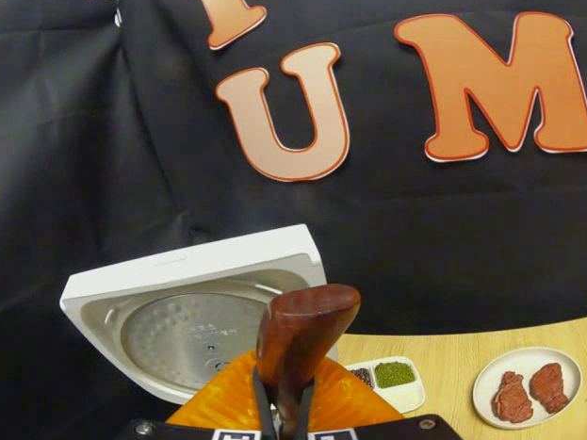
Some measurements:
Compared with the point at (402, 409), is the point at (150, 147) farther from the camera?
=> Yes.
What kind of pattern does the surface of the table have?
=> Light wood grain
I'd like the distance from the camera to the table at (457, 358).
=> 0.460m.
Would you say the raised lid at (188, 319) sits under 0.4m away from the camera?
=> Yes.
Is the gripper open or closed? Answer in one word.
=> Closed
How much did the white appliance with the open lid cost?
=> I can't tell its price from the photo.
